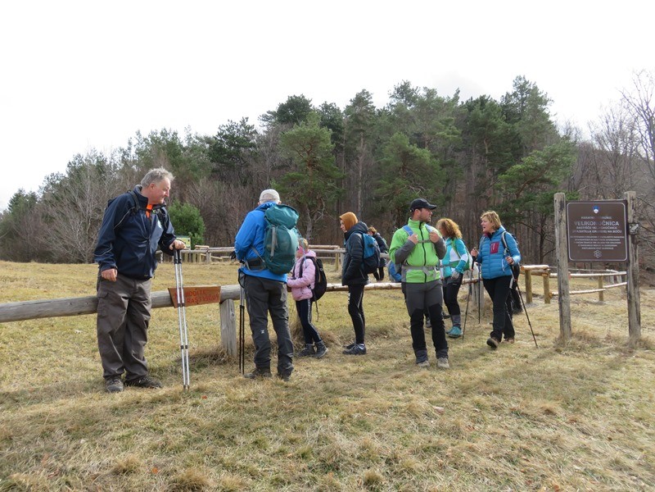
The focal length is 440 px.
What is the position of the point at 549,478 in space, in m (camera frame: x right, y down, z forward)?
(1.50, 1.57, 2.94)

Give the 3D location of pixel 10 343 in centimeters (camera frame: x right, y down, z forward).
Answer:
(-370, 113, 509)

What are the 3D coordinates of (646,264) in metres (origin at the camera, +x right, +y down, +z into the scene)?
(21.72, 1.25, 29.72)

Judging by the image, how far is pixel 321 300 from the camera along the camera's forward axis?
9.55m

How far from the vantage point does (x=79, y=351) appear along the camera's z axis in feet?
16.9

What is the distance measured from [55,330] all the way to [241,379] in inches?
121

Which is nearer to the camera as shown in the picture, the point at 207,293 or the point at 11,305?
the point at 11,305

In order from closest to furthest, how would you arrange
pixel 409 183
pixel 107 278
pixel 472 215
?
pixel 107 278 → pixel 409 183 → pixel 472 215

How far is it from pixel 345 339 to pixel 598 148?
3485 centimetres

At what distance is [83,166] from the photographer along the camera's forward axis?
3669 centimetres

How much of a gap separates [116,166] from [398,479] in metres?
41.3

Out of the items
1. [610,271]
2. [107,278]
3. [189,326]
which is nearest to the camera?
[107,278]

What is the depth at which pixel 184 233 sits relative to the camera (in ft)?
97.2

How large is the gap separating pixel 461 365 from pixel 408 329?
219 centimetres

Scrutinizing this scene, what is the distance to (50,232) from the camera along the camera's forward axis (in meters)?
33.7

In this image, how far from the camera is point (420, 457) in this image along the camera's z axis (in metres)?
3.07

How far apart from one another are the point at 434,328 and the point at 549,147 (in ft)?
89.3

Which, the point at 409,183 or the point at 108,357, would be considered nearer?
the point at 108,357

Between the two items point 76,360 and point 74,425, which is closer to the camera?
point 74,425

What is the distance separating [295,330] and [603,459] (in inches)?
153

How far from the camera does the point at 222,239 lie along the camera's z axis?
39.3 m

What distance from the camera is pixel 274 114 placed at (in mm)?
42719

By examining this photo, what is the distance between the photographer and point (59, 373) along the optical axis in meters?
4.46
